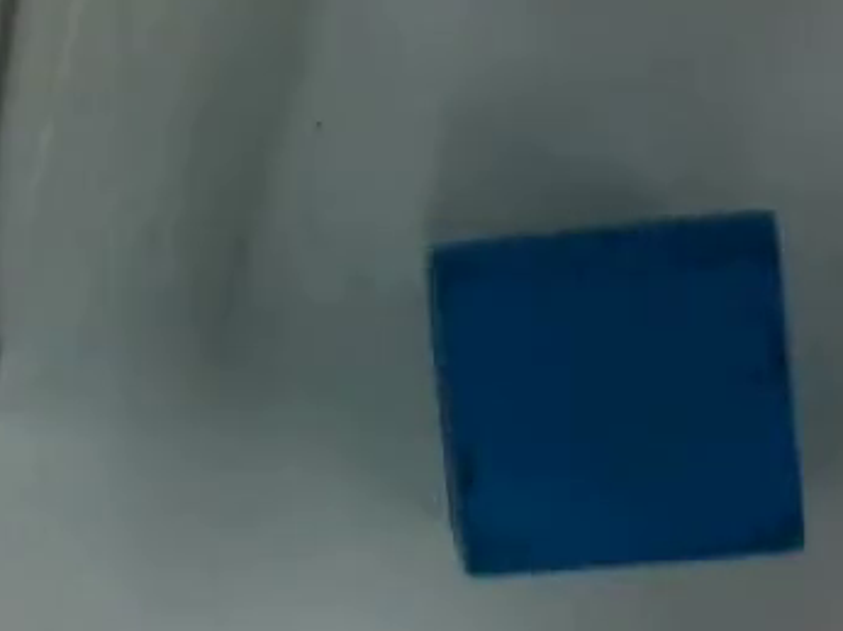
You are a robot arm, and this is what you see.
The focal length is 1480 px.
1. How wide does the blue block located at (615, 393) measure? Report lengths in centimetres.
4.9
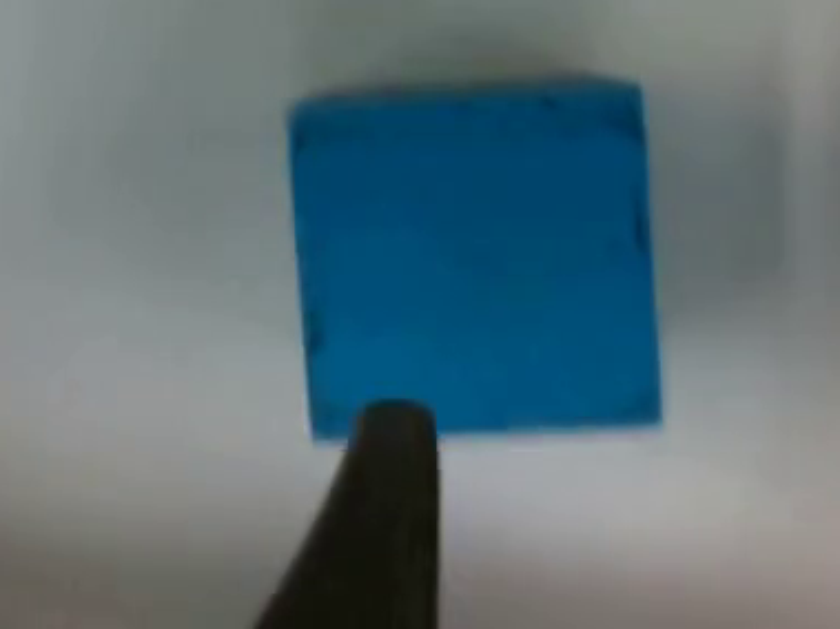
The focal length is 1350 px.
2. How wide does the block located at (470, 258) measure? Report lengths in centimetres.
5.1
